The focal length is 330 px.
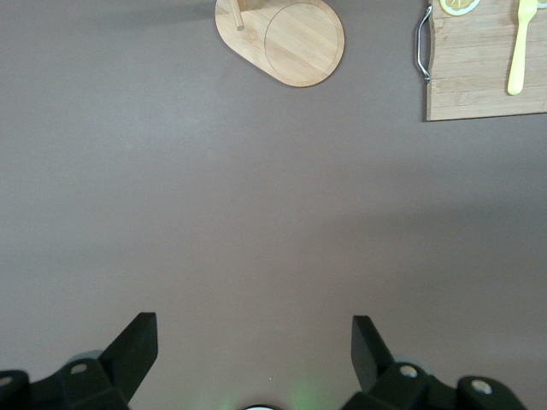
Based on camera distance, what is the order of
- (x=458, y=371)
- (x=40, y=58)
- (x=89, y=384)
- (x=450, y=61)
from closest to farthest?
(x=89, y=384) < (x=450, y=61) < (x=40, y=58) < (x=458, y=371)

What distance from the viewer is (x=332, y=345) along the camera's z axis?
2.124ft

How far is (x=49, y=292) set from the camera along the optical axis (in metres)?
0.643

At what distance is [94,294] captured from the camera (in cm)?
64.1

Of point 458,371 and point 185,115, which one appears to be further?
point 458,371

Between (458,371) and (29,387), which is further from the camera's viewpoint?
(458,371)

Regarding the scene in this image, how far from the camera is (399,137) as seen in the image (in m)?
0.566

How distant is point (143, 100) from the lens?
56.6cm

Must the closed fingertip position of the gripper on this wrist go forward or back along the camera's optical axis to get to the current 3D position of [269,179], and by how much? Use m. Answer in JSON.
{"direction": "forward", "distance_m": 0.422}

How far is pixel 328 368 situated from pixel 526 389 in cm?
39.3

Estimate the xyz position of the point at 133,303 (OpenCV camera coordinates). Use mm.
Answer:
(-278, 185, 643)

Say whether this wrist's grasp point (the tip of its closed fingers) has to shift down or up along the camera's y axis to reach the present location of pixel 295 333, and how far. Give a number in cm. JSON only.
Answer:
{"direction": "down", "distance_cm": 18.1}

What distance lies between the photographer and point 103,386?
0.327ft

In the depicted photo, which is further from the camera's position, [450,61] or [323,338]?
[323,338]

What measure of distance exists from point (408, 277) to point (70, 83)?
693 millimetres

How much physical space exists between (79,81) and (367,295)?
64.0 centimetres

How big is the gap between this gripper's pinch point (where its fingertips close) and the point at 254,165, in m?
0.442

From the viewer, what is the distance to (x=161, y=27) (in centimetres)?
54.2

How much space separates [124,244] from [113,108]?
0.806 ft

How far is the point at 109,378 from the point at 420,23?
61.3cm

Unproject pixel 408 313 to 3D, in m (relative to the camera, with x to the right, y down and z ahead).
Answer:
(0.251, 0.199, 0.628)

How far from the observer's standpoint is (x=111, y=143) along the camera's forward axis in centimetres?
58.2

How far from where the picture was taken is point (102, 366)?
4.56 inches

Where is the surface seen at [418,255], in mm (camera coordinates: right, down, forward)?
(261, 87, 606)

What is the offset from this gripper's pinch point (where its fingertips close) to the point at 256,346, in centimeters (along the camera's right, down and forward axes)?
(-2.8, 21.0, 48.9)

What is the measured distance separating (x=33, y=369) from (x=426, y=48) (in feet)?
3.159

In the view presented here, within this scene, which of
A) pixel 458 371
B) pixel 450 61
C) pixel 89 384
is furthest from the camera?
pixel 458 371
